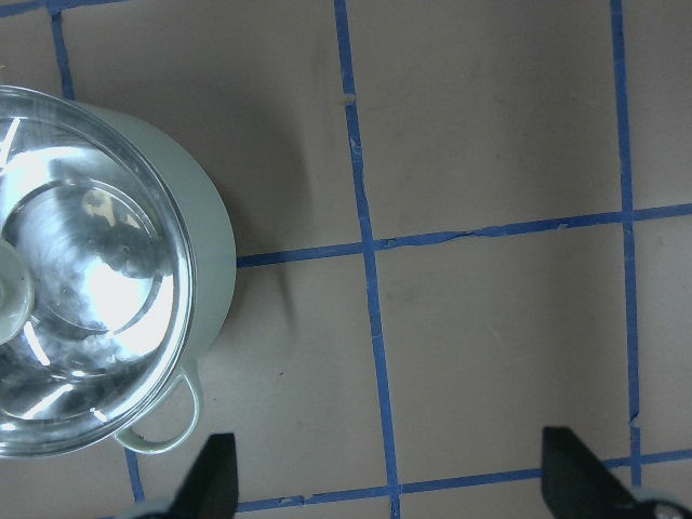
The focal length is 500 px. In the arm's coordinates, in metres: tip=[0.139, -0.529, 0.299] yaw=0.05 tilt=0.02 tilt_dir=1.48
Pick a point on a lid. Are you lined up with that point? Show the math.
Lid: pixel (94, 323)
Going straight down, the gripper lands at: (361, 299)
Offset right in the image ≈ -0.221 m
Offset up in the image ≈ -0.009 m
Image right, in the arm's axes = (cos(yaw), sin(yaw)) = (cos(0.05), sin(0.05)) = (0.999, 0.050)
Image up, in the arm's axes = (-sin(yaw), cos(yaw)) = (-0.050, 0.999)
Move = offset right × image right + offset up × image up = -0.221 × (0.999, 0.050) + (-0.009) × (-0.050, 0.999) = (-0.220, -0.020) m
Target = tip + move = (0.139, -0.529) + (-0.220, -0.020) = (-0.081, -0.549) m
Length of the move = √((-0.220)² + (-0.020)²) = 0.221 m
Lined up (within 0.02 m)? 0.221 ≥ 0.02, so no
